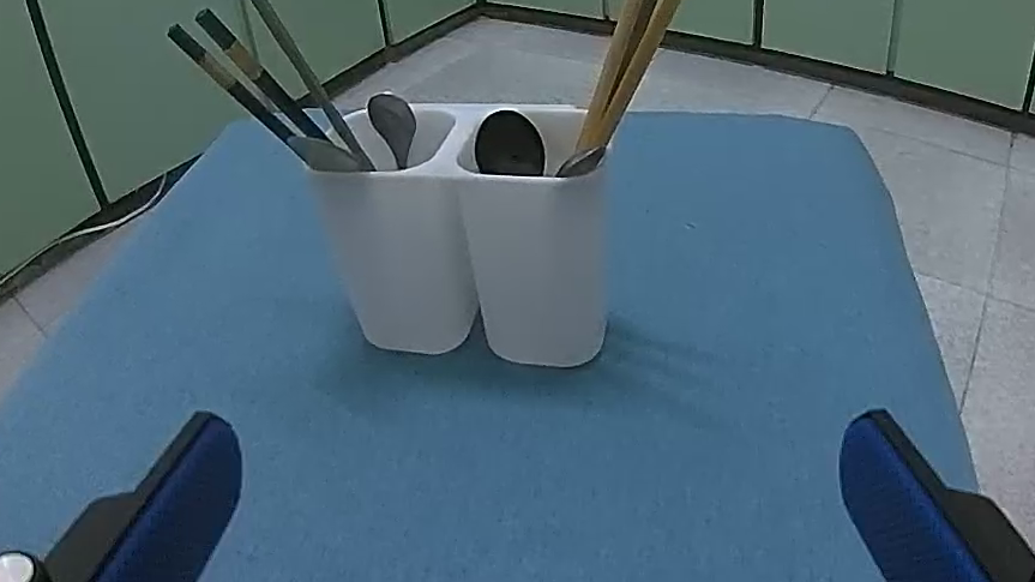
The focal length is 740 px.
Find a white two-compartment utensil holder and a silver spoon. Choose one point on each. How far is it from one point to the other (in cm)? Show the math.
White two-compartment utensil holder: pixel (395, 237), depth ≈ 36.3 cm
Silver spoon: pixel (389, 112), depth ≈ 38.8 cm
Gap in the image plane ≈ 6.7 cm
Depth gap = 38.8 − 36.3 = 2.5 cm
Distance = √(gap in the image plane² + depth gap²) = √(6.7² + 2.5²) = 7.2 cm
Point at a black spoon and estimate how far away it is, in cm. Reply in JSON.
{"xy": [509, 144], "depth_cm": 37.7}
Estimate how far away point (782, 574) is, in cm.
28.1
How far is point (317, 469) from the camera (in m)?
0.345
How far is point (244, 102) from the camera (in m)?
0.322
